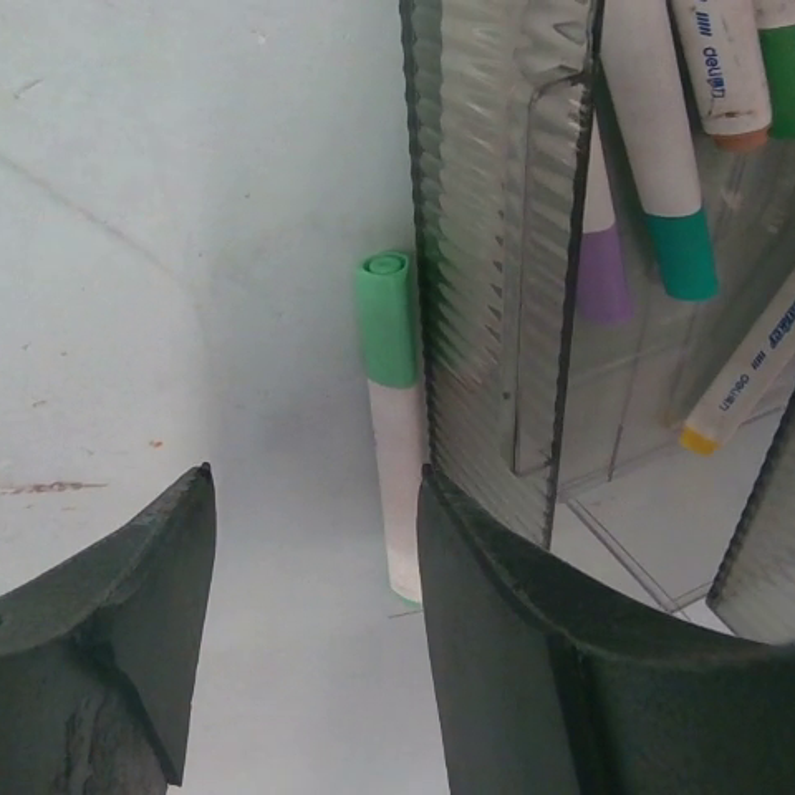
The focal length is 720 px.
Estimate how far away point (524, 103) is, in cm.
9.8
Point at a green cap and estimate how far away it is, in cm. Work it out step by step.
Pixel: (386, 272)
Edge pixels: (382, 252), (390, 386)
Size in pixels = sqrt((390 - 382)^2 + (386 - 252)^2) = 134 px
Real size: about 3.2 cm
Depth = focal length * real size / size in pixels = 720 * 3.2 / 134 = 17.2 cm
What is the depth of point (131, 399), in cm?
15.6
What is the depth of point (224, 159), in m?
0.134
